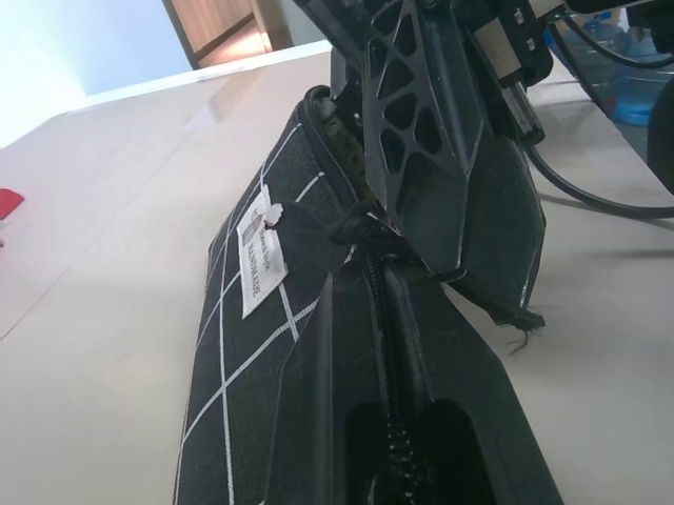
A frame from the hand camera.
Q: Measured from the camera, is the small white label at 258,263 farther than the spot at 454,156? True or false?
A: true
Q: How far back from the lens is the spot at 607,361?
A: 0.148 m
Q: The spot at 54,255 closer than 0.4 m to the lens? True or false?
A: true
